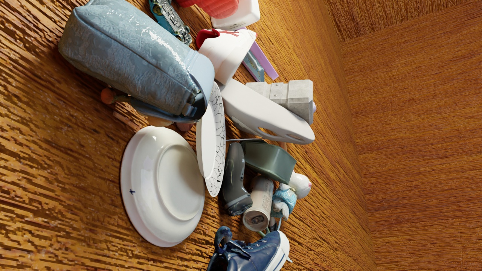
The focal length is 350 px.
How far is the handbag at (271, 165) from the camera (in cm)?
78.3
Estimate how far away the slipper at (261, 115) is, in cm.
73.7
